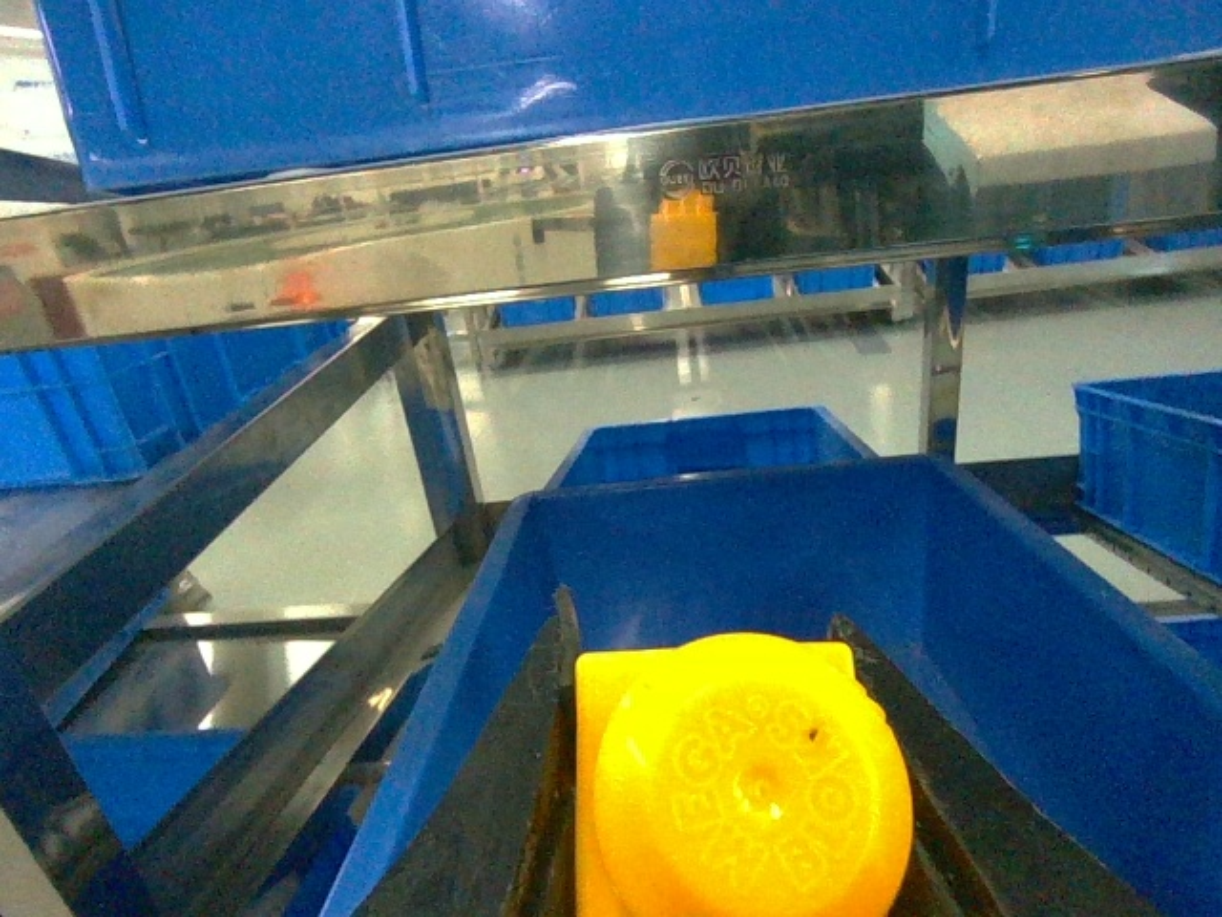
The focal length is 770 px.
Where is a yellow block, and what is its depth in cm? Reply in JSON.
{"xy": [745, 788], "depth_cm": 6.4}
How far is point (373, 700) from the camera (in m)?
0.755
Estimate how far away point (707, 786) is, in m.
0.064
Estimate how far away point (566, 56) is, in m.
0.256
